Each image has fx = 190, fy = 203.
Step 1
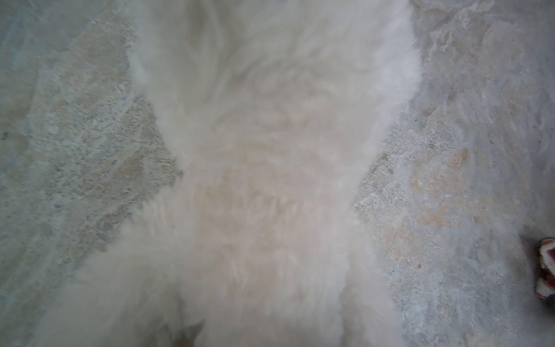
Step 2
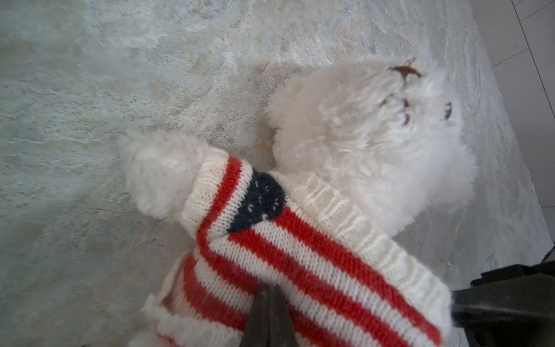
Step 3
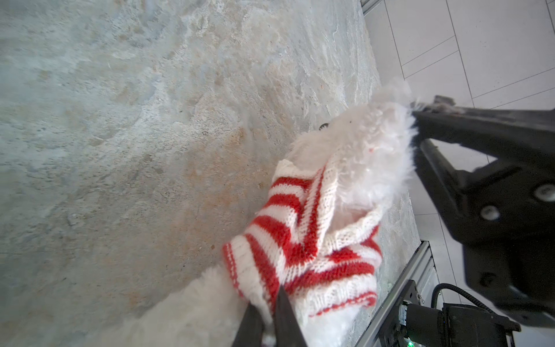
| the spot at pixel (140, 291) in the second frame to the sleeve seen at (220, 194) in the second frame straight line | 90 mm |
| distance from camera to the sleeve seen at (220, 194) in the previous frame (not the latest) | 89 mm |
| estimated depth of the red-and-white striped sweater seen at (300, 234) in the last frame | 97 mm |
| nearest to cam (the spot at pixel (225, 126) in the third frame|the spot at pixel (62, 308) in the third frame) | the spot at pixel (62, 308) in the third frame |
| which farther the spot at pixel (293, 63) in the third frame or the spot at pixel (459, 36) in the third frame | the spot at pixel (459, 36) in the third frame |
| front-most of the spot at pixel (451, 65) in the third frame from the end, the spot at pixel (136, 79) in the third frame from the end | the spot at pixel (136, 79) in the third frame from the end |
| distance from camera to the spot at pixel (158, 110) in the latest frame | 178 mm |
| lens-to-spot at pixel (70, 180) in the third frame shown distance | 135 mm |
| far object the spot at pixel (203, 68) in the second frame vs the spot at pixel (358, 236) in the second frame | the spot at pixel (203, 68) in the second frame |
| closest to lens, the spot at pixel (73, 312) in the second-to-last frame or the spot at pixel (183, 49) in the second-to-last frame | the spot at pixel (73, 312) in the second-to-last frame |
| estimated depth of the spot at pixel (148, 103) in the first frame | 131 mm |
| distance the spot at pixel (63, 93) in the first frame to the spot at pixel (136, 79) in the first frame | 41 mm |
